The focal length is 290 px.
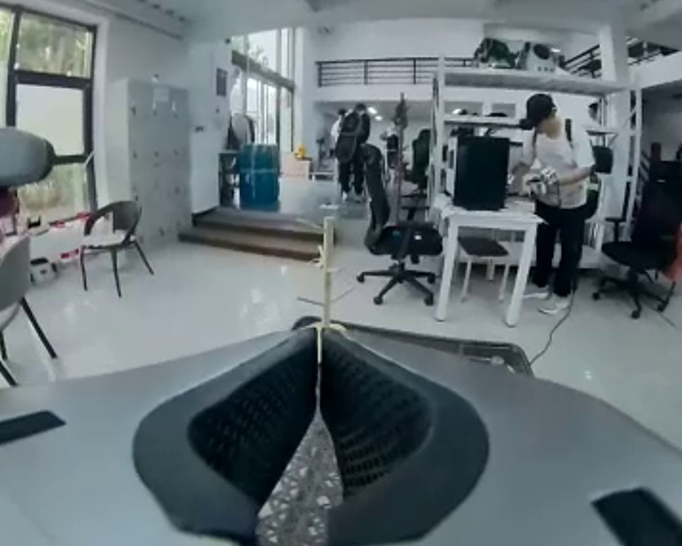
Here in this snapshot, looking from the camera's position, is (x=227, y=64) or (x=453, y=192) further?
(x=227, y=64)

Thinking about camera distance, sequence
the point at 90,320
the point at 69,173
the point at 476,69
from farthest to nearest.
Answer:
the point at 69,173 → the point at 476,69 → the point at 90,320

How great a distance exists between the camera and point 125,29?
1.74 metres

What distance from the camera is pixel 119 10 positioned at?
59.68 inches

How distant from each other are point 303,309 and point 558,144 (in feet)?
6.40

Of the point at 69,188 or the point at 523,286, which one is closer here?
the point at 523,286

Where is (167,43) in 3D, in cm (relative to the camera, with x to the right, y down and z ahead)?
(-201.6, -250.4, 225.6)

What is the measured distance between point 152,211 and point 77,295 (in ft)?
3.65

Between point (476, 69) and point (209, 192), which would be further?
point (209, 192)

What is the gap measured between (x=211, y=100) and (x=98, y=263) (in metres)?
2.56

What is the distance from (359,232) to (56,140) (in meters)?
3.34

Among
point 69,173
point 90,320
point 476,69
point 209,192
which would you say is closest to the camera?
point 90,320

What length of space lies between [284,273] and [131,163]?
5.595 feet

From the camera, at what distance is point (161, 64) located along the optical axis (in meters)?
2.31

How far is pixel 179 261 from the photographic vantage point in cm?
244.7

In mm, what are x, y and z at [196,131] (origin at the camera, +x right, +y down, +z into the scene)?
(-1635, -1513, 2715)

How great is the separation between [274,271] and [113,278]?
1354mm

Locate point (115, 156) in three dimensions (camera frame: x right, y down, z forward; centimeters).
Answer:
(-209.4, -95.8, 207.2)

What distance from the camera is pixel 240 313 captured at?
186.1 cm

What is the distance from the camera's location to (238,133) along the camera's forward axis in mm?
3842

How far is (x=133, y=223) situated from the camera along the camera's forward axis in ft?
6.25

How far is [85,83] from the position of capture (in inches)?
70.24

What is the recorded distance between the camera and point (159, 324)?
164.8 centimetres
